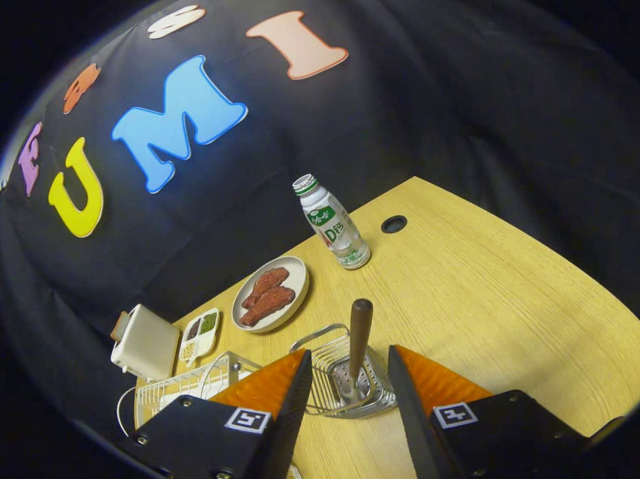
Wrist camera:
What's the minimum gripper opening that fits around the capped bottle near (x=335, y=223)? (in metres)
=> About 0.058 metres.
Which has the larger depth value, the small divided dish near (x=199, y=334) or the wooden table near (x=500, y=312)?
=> The small divided dish.
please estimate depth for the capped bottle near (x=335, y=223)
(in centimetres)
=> About 37.1 centimetres.
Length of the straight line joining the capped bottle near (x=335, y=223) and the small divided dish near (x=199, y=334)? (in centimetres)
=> About 46.8 centimetres.
